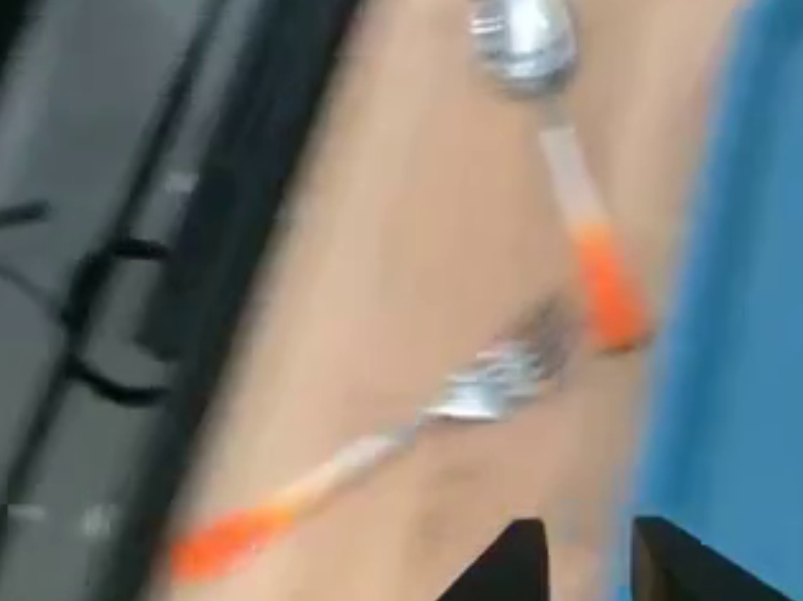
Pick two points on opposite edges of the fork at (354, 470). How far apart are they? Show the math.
Physical size ≈ 19.1 cm
Endpoints: (190, 579), (571, 328)
Size in pixels = √((571 - 190)² + (579 - 328)²) = 456 px
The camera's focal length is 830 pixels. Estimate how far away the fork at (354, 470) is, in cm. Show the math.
Distance = focal length · physical size / size in pixels = 830 · 19.1 / 456 = 34.8 cm
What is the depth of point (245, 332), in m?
0.39
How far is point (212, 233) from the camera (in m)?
0.40
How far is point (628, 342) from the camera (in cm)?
32.0
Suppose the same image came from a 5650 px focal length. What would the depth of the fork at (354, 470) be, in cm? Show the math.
Distance = focal length · physical size / size in pixels = 5650 · 19.1 / 456 = 236.7 cm
